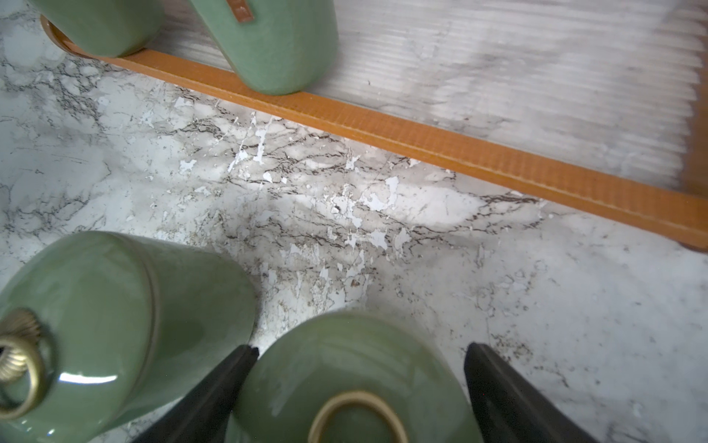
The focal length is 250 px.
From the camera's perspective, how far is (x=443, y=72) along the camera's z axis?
0.18 metres

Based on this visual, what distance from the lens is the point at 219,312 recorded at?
125 millimetres

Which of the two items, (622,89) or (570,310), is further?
(622,89)

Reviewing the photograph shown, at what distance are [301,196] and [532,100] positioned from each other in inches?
6.44

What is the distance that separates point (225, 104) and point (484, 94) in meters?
0.20

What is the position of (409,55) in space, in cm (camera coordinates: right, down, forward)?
(4.0, -11.4, 18.4)

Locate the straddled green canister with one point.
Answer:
[344, 383]

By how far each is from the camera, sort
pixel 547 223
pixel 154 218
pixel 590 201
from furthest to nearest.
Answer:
pixel 154 218 > pixel 547 223 > pixel 590 201

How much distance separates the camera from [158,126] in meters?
0.21

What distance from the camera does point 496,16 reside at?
7.09 inches

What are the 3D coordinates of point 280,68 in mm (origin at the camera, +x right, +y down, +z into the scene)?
(-44, -82, 144)

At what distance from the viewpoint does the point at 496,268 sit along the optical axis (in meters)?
0.14

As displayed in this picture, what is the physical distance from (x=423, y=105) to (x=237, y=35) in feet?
0.39

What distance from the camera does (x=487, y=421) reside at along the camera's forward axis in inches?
3.01

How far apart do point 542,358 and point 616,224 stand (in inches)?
3.17

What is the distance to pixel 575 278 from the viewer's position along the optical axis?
0.442 feet

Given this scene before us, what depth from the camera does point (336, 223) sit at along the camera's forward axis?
165mm

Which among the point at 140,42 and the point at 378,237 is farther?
the point at 140,42
